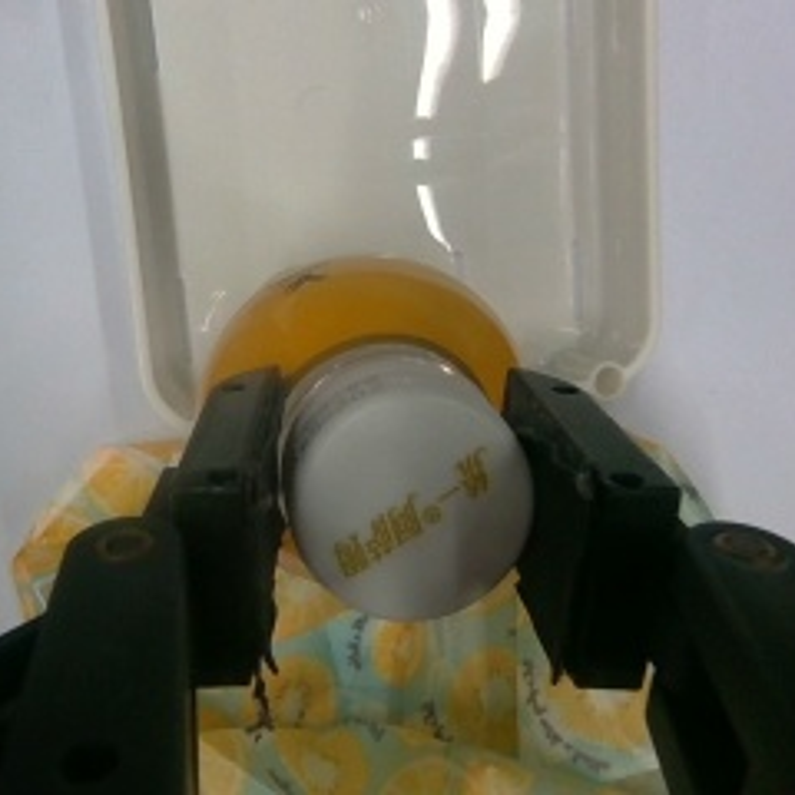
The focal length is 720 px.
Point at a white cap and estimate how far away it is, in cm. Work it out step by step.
Position in the image: (405, 475)
Edge pixels: (296, 534), (510, 428)
Size in pixels = √((510 − 296)² + (534 − 428)²) = 239 px
Physical size ≈ 3.0 cm
Depth = focal length × physical size / size in pixels = 720 × 3.0 / 239 = 9.0 cm
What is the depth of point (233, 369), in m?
0.136
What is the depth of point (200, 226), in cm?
28.9
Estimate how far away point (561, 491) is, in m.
0.085
